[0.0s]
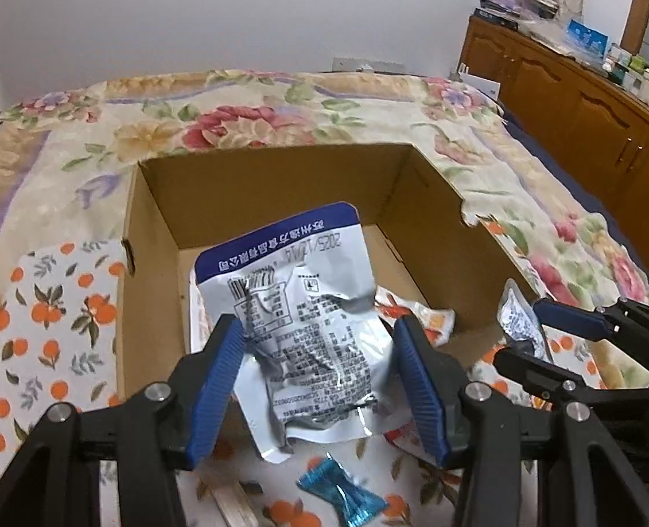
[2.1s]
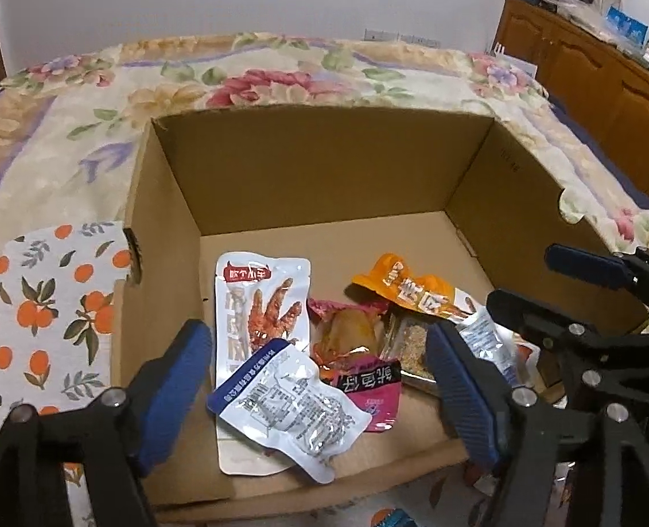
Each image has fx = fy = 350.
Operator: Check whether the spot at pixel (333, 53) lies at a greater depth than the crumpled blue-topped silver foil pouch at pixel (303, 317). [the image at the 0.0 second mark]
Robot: Yes.
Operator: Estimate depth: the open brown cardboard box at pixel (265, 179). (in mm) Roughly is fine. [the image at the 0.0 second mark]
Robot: Roughly 365 millimeters.
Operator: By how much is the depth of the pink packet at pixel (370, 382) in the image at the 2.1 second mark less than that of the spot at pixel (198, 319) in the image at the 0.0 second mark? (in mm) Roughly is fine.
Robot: 97 millimeters.
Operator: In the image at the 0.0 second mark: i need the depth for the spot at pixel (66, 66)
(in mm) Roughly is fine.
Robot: Roughly 1138 millimeters.
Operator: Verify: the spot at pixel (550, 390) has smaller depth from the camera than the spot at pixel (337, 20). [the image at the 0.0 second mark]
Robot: Yes.
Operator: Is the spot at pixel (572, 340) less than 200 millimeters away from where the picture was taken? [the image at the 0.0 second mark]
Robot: No.
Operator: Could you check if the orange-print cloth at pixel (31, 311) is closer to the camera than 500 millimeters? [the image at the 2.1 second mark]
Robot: Yes.
